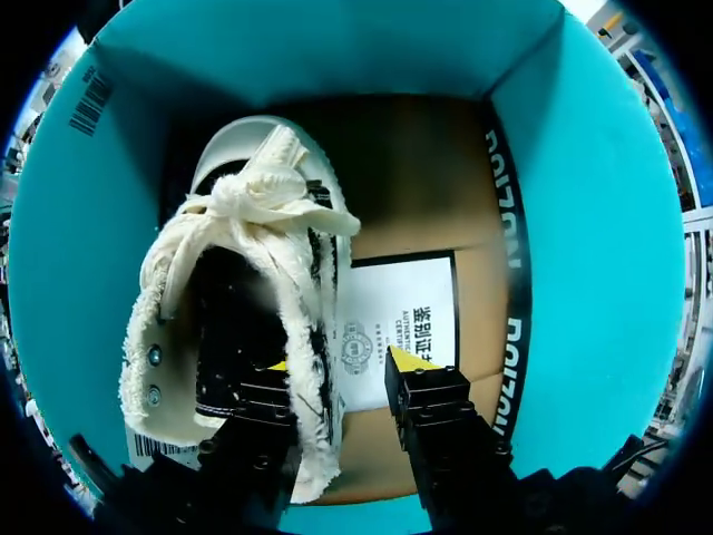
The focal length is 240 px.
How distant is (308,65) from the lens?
114mm

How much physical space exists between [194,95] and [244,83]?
0.133ft

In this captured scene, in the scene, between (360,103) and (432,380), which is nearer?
(432,380)

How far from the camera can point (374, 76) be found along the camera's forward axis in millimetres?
134

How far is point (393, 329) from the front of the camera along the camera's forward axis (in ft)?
0.532

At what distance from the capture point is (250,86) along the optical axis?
120 millimetres

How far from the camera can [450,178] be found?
16.5 cm

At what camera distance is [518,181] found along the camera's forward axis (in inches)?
5.41

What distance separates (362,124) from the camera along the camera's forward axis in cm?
16.2

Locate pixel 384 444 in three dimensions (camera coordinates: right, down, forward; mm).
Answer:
(23, 152, 157)

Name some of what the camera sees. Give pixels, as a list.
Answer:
- sneaker (167,323)
- shoebox (334,56)

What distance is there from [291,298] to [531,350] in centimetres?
17.1

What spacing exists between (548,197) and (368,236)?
0.131 meters

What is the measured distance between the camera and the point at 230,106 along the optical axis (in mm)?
134

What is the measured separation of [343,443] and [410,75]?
299 mm

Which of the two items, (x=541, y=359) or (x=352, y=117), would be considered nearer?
(x=541, y=359)

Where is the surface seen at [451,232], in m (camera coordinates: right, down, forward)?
(0.070, -0.024, 0.164)

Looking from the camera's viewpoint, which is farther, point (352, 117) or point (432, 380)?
point (352, 117)
